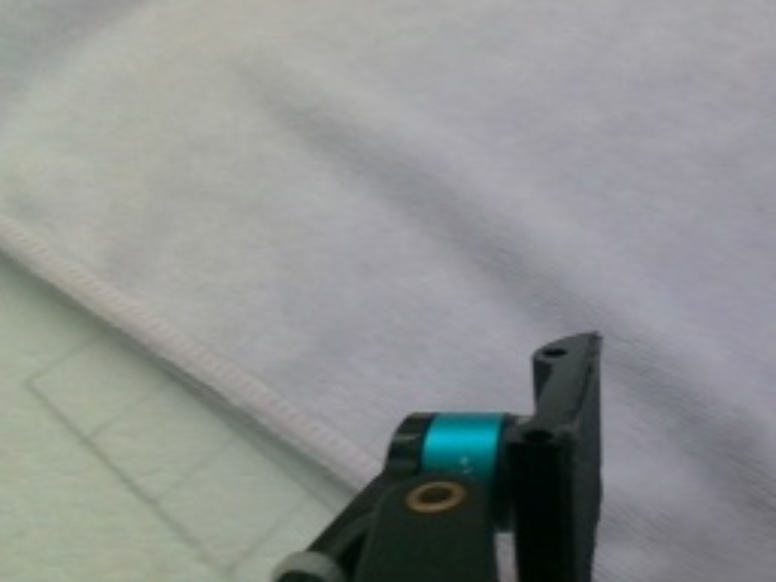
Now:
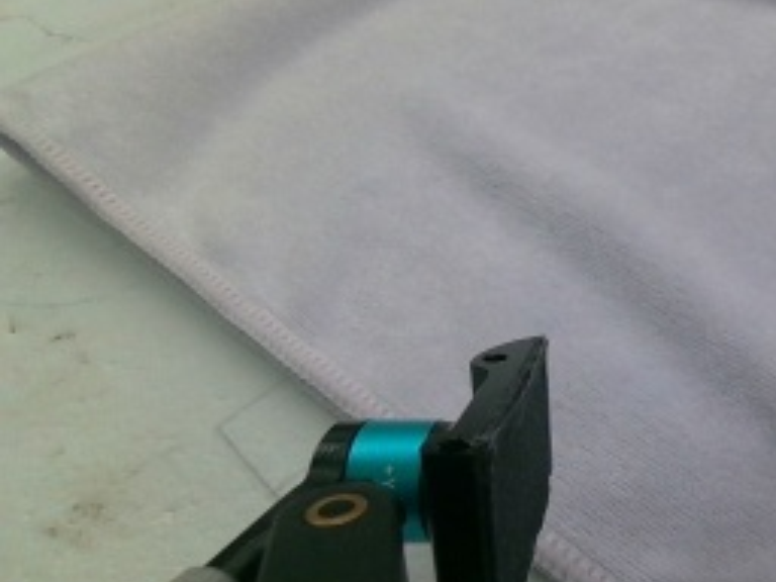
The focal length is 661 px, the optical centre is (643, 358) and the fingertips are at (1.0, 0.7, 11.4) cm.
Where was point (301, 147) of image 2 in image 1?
[126, 105]
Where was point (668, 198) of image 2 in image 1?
[502, 146]
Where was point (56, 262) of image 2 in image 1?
out of view
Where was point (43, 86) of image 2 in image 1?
out of view
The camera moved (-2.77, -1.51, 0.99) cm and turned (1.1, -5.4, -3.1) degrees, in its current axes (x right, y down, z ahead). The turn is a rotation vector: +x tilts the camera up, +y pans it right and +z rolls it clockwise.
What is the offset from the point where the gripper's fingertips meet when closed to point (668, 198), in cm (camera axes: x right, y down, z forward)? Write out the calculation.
Match in image 1: (502, 146)
Lens distortion: small
Without the rotation = (502, 146) rotated by (-1.1, 5.4, 3.1) degrees = (578, 157)
Parallax in x = 578 - 668 = -90 px
Pixels from centre = 578 - 643 = -65 px
Depth = (focal length * move right - pixels from centre * move ahead) / parallax = (661 * (-2.77) - (-65) * 0.99) / (-90) = (-1830.97 - (-64.35)) / (-90) = -1766.62 / (-90) = 19.6 cm
Right of the camera = (x - centre x) * depth / focal length = (668 - 643) * 19.6 / 661 = 0.7 cm
Down from the camera = (y - centre y) * depth / focal length = (198 - 358) * 19.6 / 661 = -4.7 cm
From the fingertips = (right, down, depth) - fingertips = (0.7, -4.7, 19.6) - (1.0, 0.7, 11.4) = (-0.3, -5.4, 8.2) cm
Between the fingers? no
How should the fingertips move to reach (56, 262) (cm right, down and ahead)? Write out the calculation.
Match in image 1: out of view, so can't triangulate
Depth by eye ~ 17.5 cm
Right of the camera ~ -15.7 cm
Down from the camera ~ -2.6 cm
From the fingertips = (right, down, depth) - fingertips = (-15.7, -2.6, 17.5) - (1.0, 0.7, 11.4) = (-16.7, -3.3, 6.1) cm
Between the fingers? no
